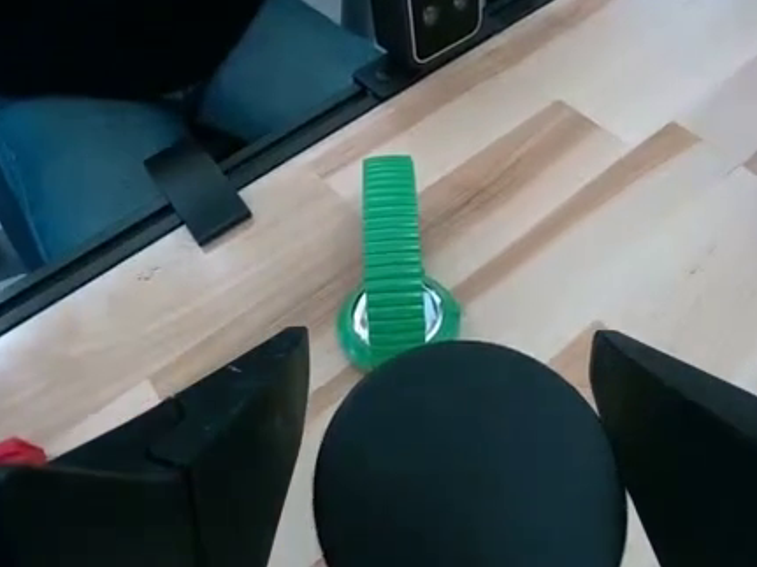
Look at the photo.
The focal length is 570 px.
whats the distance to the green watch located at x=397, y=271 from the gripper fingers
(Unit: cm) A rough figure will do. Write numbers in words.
Eight centimetres
